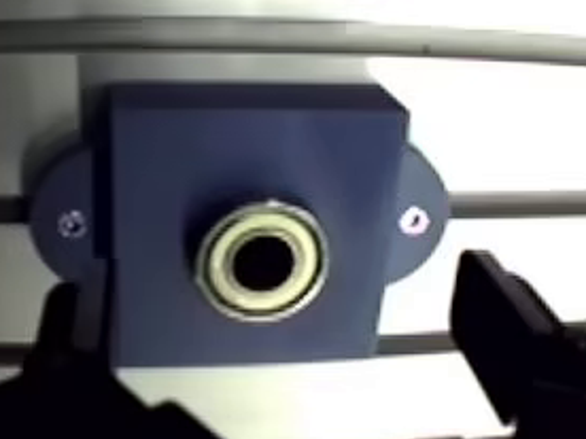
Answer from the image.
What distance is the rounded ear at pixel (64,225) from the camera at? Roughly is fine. about 21 cm
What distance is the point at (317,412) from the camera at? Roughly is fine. about 27 cm
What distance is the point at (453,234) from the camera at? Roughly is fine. about 25 cm
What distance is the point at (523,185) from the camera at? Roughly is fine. about 25 cm
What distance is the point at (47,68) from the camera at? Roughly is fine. about 20 cm
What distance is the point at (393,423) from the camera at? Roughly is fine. about 28 cm
